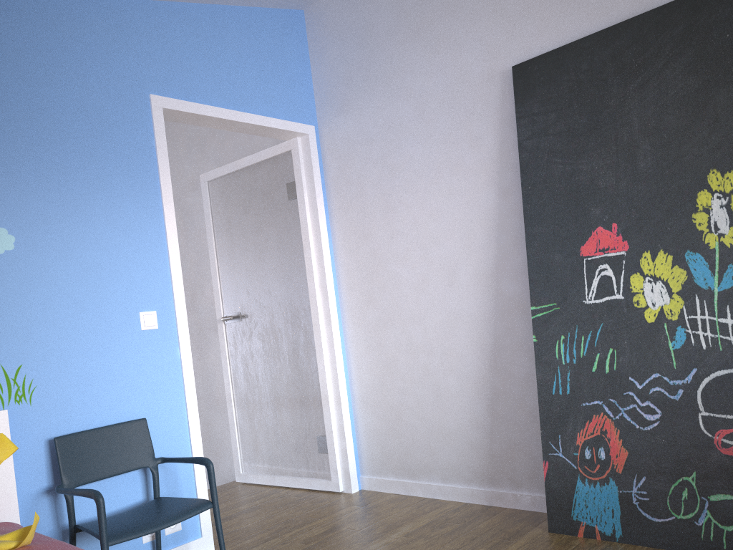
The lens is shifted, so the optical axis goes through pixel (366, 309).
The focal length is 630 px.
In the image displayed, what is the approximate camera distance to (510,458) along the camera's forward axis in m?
3.01

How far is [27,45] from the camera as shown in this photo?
2554 mm

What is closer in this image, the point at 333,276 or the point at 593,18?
the point at 593,18

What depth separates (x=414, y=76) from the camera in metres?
3.22

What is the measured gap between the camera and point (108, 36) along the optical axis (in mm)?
2813

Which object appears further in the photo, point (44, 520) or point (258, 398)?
point (258, 398)

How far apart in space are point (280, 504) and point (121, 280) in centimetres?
158

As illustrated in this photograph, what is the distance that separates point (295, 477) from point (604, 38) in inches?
113

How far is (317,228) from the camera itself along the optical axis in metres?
3.65

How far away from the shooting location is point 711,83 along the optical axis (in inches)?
89.1

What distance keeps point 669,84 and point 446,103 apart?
1.06 m

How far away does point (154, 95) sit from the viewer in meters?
2.94

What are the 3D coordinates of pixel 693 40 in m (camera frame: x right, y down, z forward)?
(1.19, -0.98, 2.31)

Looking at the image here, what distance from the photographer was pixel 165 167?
2.94 m

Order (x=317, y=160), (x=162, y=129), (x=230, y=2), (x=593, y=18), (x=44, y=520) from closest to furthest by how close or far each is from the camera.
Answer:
(x=44, y=520) < (x=593, y=18) < (x=162, y=129) < (x=230, y=2) < (x=317, y=160)

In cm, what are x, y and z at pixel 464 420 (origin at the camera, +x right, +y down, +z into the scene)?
(49, 55, 316)

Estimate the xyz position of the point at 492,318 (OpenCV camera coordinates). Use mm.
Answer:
(598, 40, 3017)

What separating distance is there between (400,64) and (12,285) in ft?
6.92

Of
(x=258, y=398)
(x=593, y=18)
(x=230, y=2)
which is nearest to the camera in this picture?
(x=593, y=18)

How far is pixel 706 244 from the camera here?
2260 mm

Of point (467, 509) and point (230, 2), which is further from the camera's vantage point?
point (230, 2)

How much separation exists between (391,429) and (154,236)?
160cm

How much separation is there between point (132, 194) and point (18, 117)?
0.52 metres
